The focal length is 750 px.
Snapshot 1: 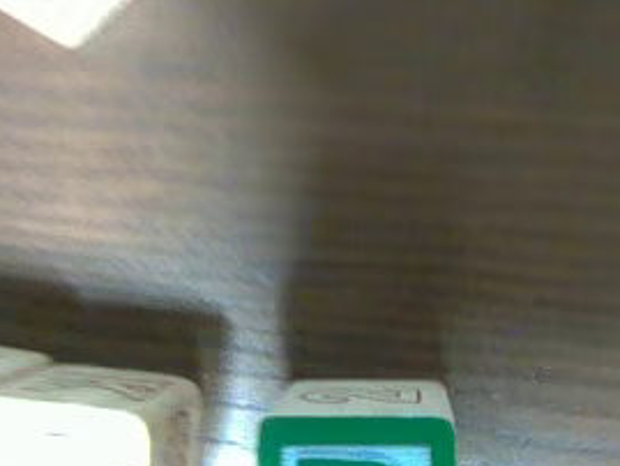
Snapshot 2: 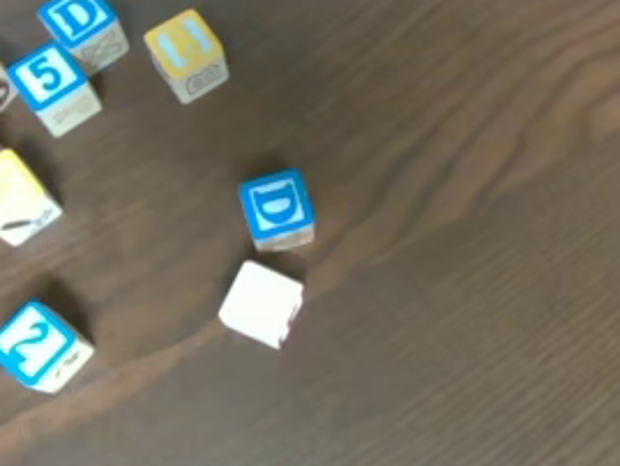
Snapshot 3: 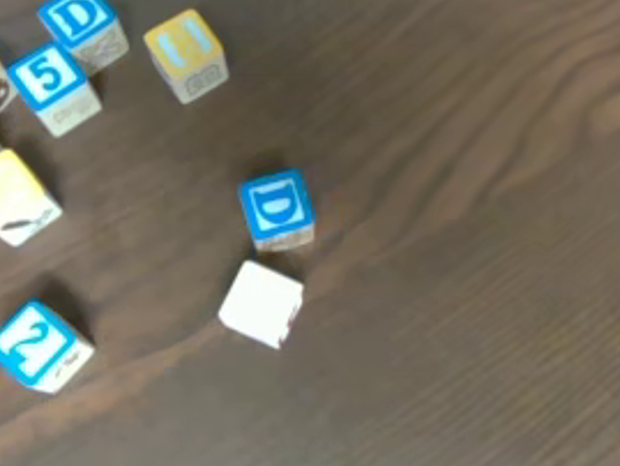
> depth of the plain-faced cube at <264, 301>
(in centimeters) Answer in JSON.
{"value_cm": 35.9}
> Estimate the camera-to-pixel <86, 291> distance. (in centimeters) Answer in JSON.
{"value_cm": 39.6}
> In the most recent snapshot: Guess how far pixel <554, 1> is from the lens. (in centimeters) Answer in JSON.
{"value_cm": 44.5}
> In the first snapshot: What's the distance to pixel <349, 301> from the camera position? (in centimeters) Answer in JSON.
{"value_cm": 14.1}
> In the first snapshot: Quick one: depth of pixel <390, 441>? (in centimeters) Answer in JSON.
{"value_cm": 11.0}
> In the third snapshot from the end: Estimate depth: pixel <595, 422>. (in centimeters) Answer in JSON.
{"value_cm": 13.5}
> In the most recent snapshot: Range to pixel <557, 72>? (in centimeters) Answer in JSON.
{"value_cm": 43.0}
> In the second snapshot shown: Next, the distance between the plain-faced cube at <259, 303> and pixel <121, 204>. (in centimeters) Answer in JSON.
{"value_cm": 10.4}
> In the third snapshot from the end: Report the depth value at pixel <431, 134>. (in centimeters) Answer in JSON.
{"value_cm": 14.0}
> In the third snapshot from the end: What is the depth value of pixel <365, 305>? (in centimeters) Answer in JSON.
{"value_cm": 14.1}
